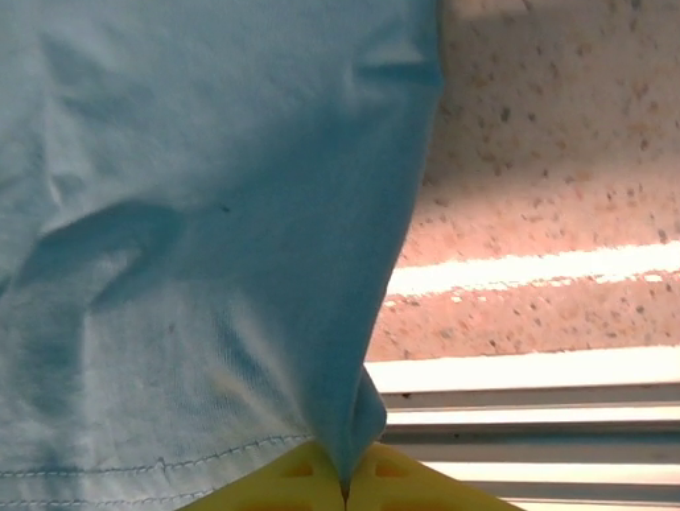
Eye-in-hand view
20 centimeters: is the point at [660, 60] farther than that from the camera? no
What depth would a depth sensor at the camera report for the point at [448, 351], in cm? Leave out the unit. 18.2
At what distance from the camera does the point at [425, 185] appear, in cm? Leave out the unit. 16.5
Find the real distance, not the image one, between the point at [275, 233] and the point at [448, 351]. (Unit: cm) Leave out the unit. 7.5
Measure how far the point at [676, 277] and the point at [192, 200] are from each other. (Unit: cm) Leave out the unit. 15.2
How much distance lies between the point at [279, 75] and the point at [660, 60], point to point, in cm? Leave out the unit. 10.4
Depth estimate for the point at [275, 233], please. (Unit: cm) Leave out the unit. 15.9
